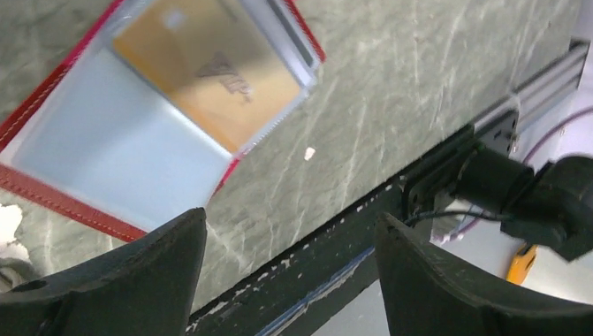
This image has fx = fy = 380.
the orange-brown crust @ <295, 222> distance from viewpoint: Not in view.
